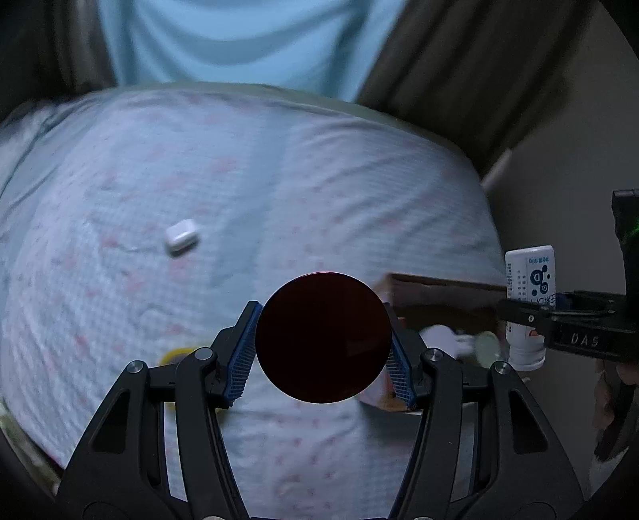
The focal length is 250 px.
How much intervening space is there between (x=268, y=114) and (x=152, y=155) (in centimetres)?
28.9

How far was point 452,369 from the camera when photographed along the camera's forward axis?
64 millimetres

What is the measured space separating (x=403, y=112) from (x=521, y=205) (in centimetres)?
50.2

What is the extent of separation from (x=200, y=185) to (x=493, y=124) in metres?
0.89

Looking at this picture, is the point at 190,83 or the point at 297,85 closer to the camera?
the point at 190,83

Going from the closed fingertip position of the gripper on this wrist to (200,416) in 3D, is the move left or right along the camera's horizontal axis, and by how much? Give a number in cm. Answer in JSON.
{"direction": "left", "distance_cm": 3.1}

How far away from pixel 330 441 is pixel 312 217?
1.176 feet

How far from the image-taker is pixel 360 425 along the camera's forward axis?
281mm

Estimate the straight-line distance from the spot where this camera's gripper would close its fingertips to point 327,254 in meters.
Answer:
0.27

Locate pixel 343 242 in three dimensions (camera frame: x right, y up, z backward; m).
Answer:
(0.038, 0.006, -0.413)

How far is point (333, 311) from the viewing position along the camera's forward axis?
0.09 metres

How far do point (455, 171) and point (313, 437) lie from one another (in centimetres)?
70.0

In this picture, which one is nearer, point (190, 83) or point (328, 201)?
point (328, 201)

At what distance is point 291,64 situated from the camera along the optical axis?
715 mm

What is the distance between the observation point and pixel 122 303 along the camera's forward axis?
279 millimetres

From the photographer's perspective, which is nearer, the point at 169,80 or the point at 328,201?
the point at 328,201

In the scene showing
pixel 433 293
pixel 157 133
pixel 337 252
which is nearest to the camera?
pixel 433 293

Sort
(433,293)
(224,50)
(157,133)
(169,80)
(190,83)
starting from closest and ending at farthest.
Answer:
(433,293), (157,133), (190,83), (224,50), (169,80)

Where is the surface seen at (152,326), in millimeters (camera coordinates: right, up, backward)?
(-242, -115, -281)

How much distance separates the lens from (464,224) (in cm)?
50.6

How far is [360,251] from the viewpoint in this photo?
0.41 meters

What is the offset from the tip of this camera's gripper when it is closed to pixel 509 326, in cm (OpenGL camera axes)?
(15.3, -3.0, -1.9)

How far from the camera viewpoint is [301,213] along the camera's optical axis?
42.2cm

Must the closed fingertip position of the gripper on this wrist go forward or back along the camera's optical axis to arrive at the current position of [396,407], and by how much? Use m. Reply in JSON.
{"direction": "forward", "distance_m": 0.091}

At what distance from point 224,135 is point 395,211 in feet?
1.30

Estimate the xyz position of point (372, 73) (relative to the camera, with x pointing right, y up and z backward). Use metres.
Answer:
(0.156, 0.524, -0.607)

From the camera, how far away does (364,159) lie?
20.68 inches
